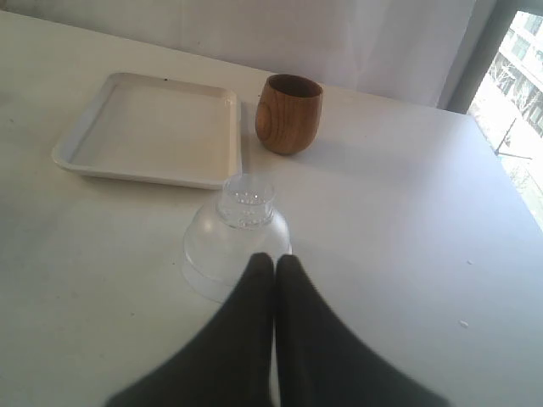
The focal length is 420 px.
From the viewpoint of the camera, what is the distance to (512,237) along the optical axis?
1.450 feet

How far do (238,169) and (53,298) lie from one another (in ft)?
0.722

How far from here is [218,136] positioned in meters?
0.509

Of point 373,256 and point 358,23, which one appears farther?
point 358,23

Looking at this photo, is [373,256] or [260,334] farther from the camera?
[373,256]

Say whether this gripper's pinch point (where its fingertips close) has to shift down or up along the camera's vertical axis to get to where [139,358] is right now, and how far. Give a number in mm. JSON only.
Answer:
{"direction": "down", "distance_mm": 74}

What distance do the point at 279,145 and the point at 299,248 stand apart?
155mm

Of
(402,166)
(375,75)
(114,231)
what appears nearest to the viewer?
(114,231)

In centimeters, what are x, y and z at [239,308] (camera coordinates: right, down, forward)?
(-0.6, 2.6, 8.6)

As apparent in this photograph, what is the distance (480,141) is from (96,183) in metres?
0.548

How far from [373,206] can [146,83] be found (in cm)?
35.7

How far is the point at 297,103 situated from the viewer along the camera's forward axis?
1.493 feet

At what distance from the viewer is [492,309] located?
35.0cm

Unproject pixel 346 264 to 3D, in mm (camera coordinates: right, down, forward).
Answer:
(66, 70, 364)

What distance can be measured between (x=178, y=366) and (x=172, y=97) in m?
0.543

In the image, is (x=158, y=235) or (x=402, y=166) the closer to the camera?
(x=158, y=235)

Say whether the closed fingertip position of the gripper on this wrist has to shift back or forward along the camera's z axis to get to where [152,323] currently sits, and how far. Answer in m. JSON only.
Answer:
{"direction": "forward", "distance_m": 0.163}

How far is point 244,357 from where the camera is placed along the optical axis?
0.225 ft

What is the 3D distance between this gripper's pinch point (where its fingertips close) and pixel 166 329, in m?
0.187

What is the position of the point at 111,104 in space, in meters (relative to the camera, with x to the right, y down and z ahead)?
(-0.199, -0.100, 0.527)

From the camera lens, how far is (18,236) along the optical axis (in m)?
0.326

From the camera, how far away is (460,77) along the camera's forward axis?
101.4 cm

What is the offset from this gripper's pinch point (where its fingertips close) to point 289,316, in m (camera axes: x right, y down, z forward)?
(0.002, -0.007, -0.035)

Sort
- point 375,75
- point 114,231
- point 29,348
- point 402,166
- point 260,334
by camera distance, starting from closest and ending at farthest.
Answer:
point 260,334, point 29,348, point 114,231, point 402,166, point 375,75

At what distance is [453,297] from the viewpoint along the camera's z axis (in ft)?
1.160

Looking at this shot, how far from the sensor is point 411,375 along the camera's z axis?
0.285 m

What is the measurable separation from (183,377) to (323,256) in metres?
0.314
